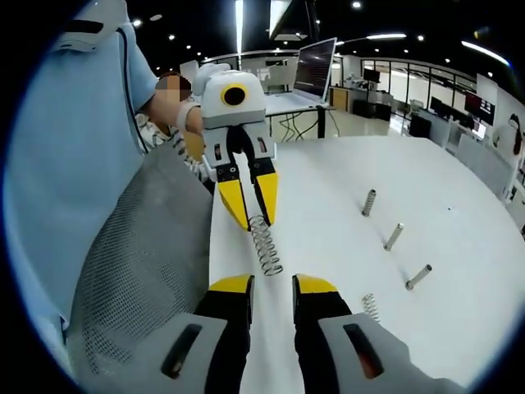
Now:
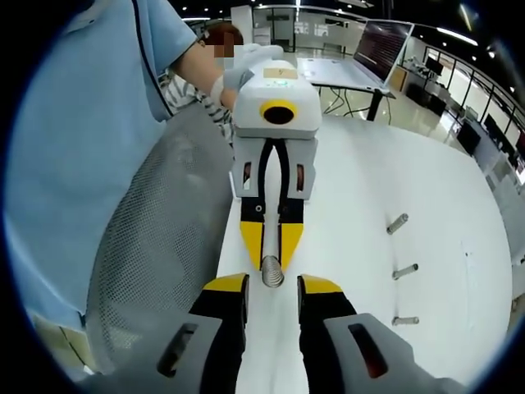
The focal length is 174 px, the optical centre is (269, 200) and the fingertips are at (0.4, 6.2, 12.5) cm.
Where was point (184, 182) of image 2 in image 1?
[163, 212]
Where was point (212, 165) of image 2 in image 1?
[188, 198]
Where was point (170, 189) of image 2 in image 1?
[152, 217]
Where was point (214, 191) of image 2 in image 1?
[192, 225]
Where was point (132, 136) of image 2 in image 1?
[117, 155]
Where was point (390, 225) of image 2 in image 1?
[364, 208]
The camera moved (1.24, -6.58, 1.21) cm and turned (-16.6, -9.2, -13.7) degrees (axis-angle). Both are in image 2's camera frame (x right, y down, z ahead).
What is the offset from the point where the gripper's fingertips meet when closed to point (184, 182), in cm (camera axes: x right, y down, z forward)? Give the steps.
Same point in image 1: (163, 212)
Lens distortion: significant, but it mostly cancels in the depth
Corrected for the turn = (163, 212) rotated by (16.6, 9.2, 13.7) degrees = (201, 141)
Parallax in y = 141 − 182 = -41 px
Pixels from centre = 141 − 200 = -59 px
Depth = (focal length × move down − pixels from centre × move ahead) ÷ parallax = (174 × (-6.58) − (-59) × 1.21) ÷ (-41) = (-1144.92 − (-71.39)) ÷ (-41) = -1073.53 ÷ (-41) = 26.2 cm
Right of the camera ≈ -14.1 cm
Down from the camera ≈ -3.0 cm
Offset = (right, down, depth) − fingertips = (-14.1, -3.0, 26.2) − (0.4, 6.2, 12.5) = (-14.5, -9.2, 13.7) cm
If I closed now, would that point be between the fingertips? no
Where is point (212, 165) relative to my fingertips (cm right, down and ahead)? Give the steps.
Same point in image 1: (188, 198)
Lens distortion: small
Corrected for the turn = (188, 198) rotated by (16.6, 9.2, 13.7) degrees = (225, 132)
Parallax in y = 132 − 165 = -33 px
Pixels from centre = 132 − 200 = -68 px
Depth = (focal length × move down − pixels from centre × move ahead) ÷ parallax = (174 × (-6.58) − (-68) × 1.21) ÷ (-33) = (-1144.92 − (-82.28)) ÷ (-33) = -1062.64 ÷ (-33) = 32.2 cm
Right of the camera ≈ -11.0 cm
Down from the camera ≈ -6.8 cm
Offset = (right, down, depth) − fingertips = (-11.0, -6.8, 32.2) − (0.4, 6.2, 12.5) = (-11.4, -13.0, 19.7) cm
If I closed now, would that point be between the fingertips? no
